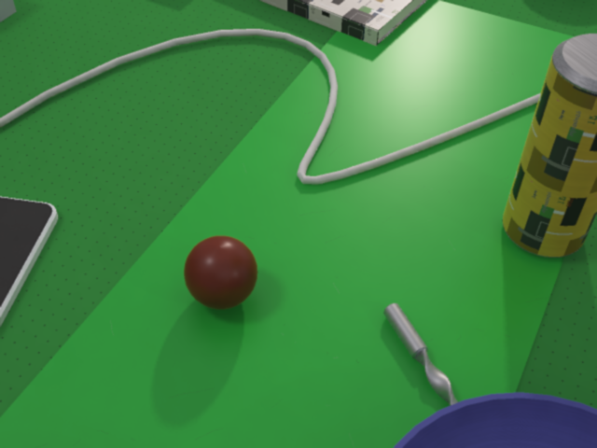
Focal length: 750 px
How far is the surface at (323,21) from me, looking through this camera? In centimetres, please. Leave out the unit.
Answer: 64.9
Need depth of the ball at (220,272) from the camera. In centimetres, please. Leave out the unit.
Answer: 41.4
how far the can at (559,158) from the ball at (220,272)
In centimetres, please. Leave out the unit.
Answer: 19.8
